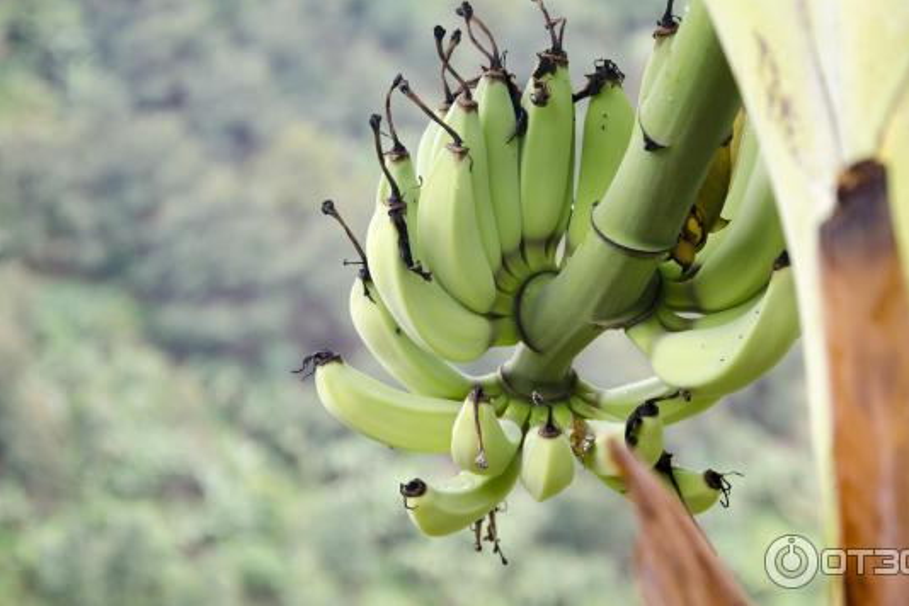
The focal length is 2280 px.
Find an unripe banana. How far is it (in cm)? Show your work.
Pixel: (547, 150)
Edge pixels: (540, 0), (540, 266)
Apparent size = 266 - 0 = 266 px
Real size ≈ 16.6 cm
Distance = focal length · real size / apparent size = 2280 · 16.6 / 266 = 142.3 cm
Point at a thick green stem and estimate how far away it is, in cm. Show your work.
Pixel: (634, 211)
Edge pixels: (538, 388), (719, 48)
Apparent size = √((719 - 538)² + (388 - 48)²) = 385 px
Real size ≈ 21.3 cm
Distance = focal length · real size / apparent size = 2280 · 21.3 / 385 = 126.1 cm
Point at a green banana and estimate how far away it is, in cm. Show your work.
Pixel: (501, 142)
Edge pixels: (467, 2), (518, 278)
Apparent size = √((518 - 467)² + (278 - 2)²) = 281 px
Real size ≈ 17.7 cm
Distance = focal length · real size / apparent size = 2280 · 17.7 / 281 = 143.6 cm
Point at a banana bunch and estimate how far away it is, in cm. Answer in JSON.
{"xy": [520, 242], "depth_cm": 143.1}
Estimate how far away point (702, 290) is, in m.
1.351
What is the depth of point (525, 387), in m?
1.409
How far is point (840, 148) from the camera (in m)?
0.937
